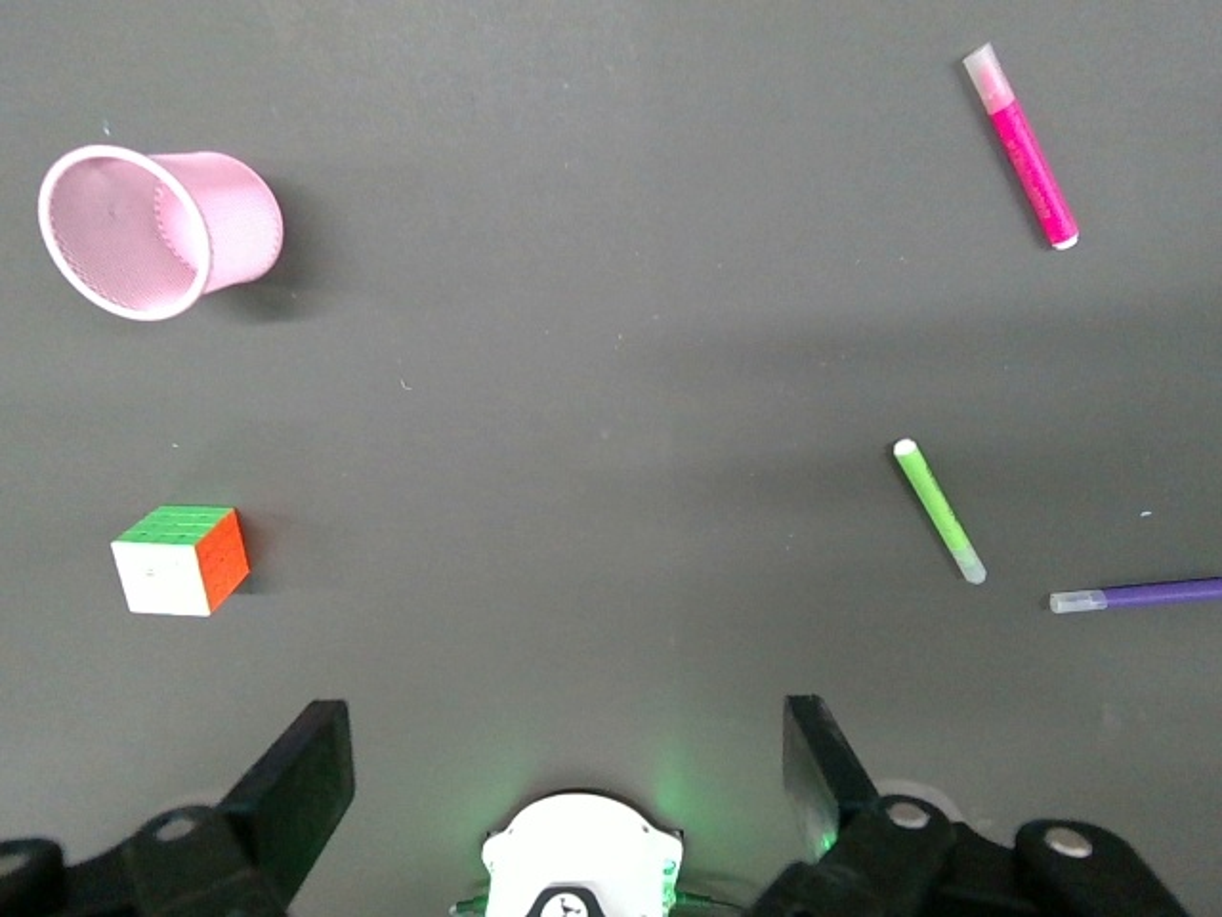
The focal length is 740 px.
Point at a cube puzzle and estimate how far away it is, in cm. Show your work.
Pixel: (180, 562)
Opposite edges: (180, 507), (180, 614)
Apparent size = 614 − 507 = 107 px
Physical size ≈ 8.2 cm
Depth = focal length × physical size ÷ apparent size = 740 × 8.2 ÷ 107 = 56.7 cm
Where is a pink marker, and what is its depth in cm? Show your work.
Pixel: (982, 65)
Opposite edges: (976, 49), (1070, 248)
Apparent size = √((1070 − 976)² + (248 − 49)²) = 220 px
Physical size ≈ 13.4 cm
Depth = focal length × physical size ÷ apparent size = 740 × 13.4 ÷ 220 = 45.1 cm
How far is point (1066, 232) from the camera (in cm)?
45.6
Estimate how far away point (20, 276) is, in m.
0.504
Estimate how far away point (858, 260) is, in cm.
47.8
